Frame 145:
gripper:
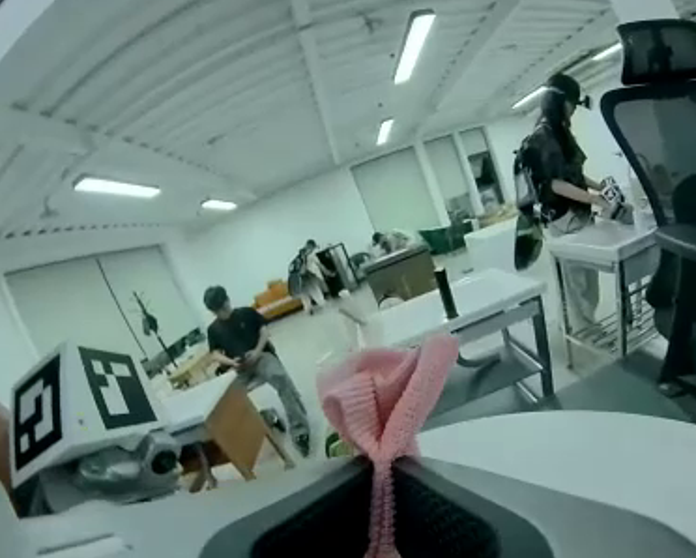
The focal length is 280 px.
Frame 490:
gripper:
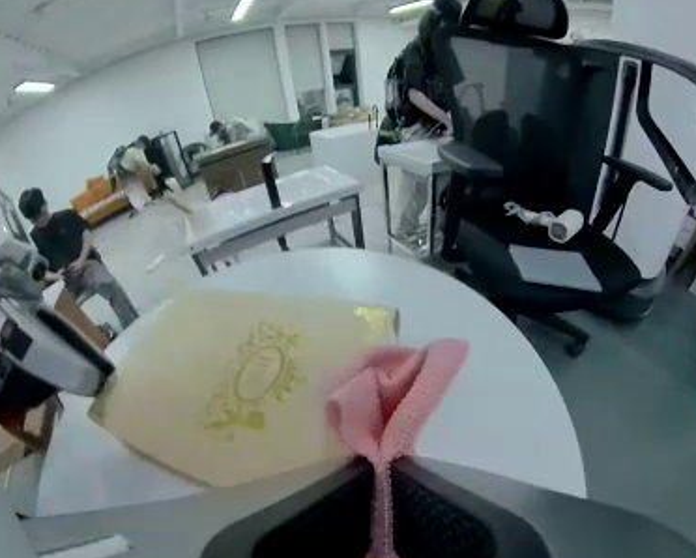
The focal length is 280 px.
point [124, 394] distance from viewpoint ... 0.6 feet
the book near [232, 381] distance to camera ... 0.6 feet
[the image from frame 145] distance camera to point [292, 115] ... 11.0 feet
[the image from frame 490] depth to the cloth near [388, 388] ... 0.3 feet
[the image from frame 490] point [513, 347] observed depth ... 0.7 feet
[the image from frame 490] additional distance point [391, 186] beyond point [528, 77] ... 3.3 feet
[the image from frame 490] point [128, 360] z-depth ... 0.7 feet
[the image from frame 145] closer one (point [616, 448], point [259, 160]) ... Point [616, 448]
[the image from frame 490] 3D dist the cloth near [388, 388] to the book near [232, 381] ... 0.4 feet
